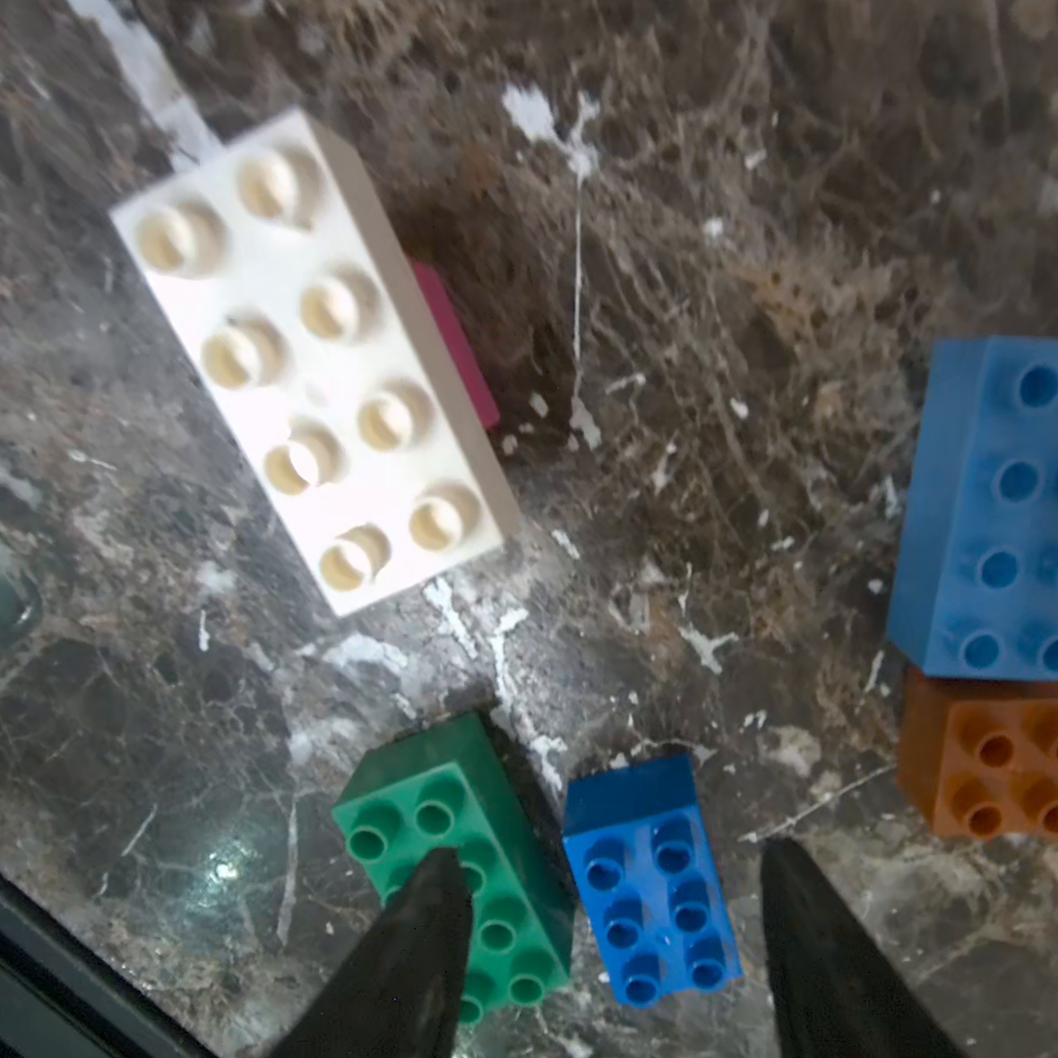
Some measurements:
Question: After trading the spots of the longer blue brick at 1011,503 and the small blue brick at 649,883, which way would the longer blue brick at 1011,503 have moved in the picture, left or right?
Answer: Left.

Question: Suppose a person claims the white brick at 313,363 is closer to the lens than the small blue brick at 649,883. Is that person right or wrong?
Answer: Right.

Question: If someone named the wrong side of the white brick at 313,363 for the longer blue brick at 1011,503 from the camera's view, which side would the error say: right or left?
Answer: Left.

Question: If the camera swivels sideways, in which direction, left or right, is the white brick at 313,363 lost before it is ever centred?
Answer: Right.

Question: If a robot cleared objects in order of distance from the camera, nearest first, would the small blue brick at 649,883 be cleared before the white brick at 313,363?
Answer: No.

